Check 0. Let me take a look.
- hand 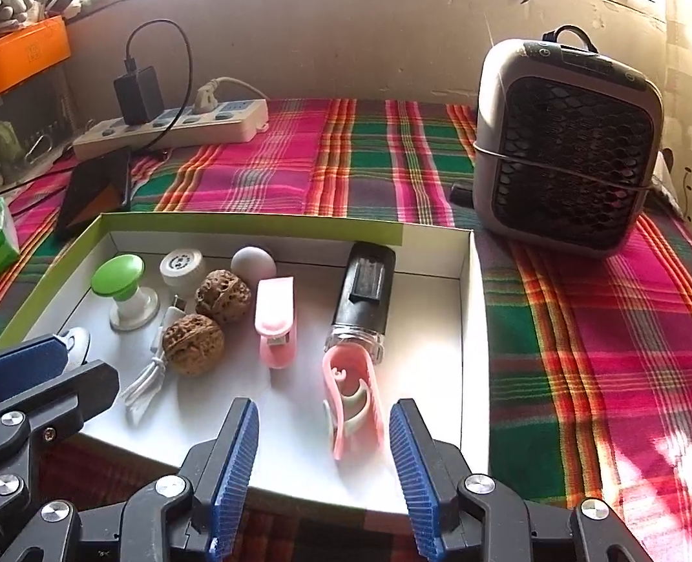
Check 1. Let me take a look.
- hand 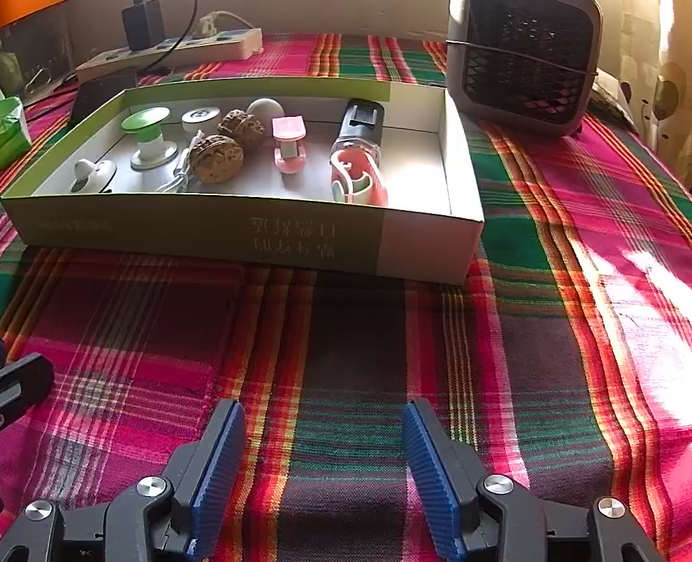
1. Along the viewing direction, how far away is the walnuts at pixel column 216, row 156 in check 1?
It's about 19.6 cm away.
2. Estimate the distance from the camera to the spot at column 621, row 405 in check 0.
It's roughly 16.1 cm from the lens.
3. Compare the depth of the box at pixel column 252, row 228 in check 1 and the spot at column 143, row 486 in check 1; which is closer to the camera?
I'd say the spot at column 143, row 486 in check 1.
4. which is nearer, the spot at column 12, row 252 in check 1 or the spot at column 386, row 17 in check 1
The spot at column 12, row 252 in check 1 is the nearer one.
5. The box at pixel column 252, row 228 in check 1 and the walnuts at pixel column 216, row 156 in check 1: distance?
Around 6.9 cm.
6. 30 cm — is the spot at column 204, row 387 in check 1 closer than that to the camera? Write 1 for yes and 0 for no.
1
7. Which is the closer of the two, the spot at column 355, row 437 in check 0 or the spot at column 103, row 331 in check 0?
The spot at column 355, row 437 in check 0 is closer.
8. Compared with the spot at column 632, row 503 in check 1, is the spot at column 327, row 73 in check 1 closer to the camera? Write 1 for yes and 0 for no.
0
